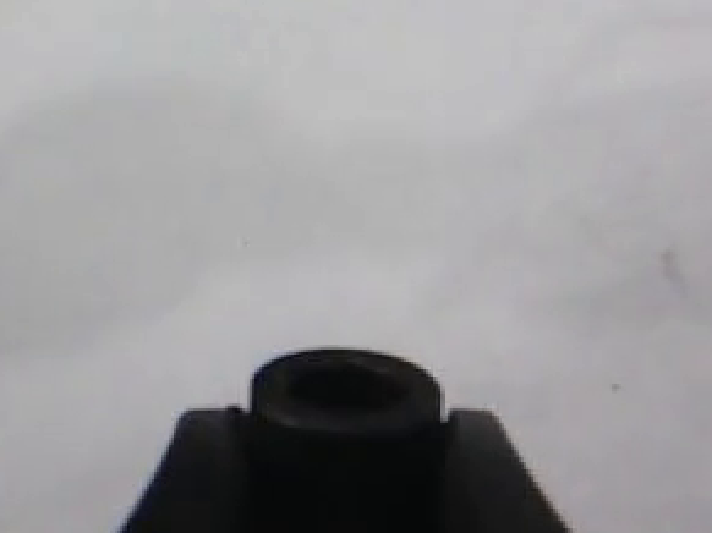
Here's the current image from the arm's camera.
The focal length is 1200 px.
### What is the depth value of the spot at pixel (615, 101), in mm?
Maybe 347 millimeters.

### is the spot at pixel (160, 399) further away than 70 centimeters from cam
nope

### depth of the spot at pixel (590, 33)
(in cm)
36.8 centimeters.

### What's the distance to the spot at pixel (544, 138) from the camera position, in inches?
That's 13.7 inches.

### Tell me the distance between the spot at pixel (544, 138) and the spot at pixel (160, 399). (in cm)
It comes to 13.4 centimeters.

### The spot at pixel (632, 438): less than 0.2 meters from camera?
nope

